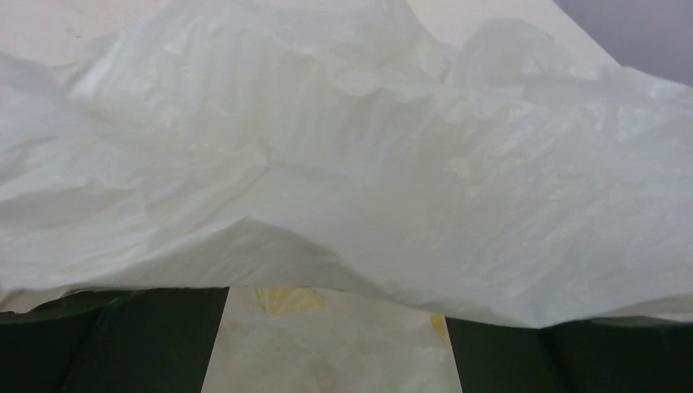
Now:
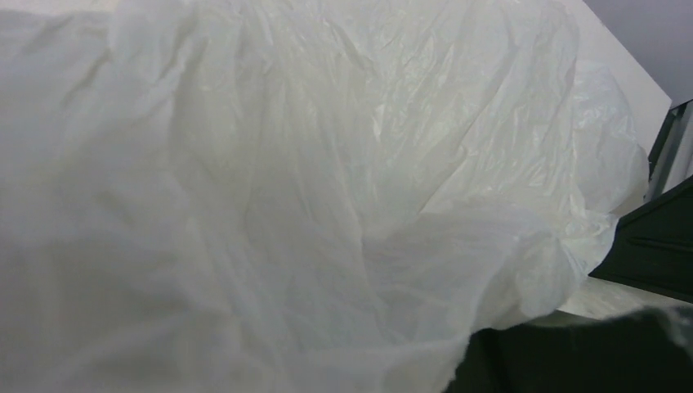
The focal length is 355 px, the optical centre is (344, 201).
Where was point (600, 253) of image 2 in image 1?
hidden
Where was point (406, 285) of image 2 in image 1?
[382, 336]
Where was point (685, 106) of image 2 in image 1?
out of view
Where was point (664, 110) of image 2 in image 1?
out of view
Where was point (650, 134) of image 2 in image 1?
out of view
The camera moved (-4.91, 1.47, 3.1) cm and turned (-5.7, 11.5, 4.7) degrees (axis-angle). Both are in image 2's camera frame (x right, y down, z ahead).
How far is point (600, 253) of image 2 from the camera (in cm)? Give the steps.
Same point in image 1: hidden, so can't triangulate
Depth ≈ 19.2 cm
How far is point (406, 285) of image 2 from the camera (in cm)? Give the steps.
Same point in image 1: (382, 336)
Lens distortion: small
Without the rotation = (382, 336) rotated by (5.7, -11.5, -4.7) degrees = (320, 296)
Parallax in x = 320 − 406 = -86 px
Pixels from centre = 320 − 344 = -24 px
Depth = (focal length × move right − pixels from centre × move ahead) / parallax = (355 × (-4.91) − (-24) × 3.1) / (-86) = (-1743.05 − (-74.4)) / (-86) = -1668.65 / (-86) = 19.4 cm
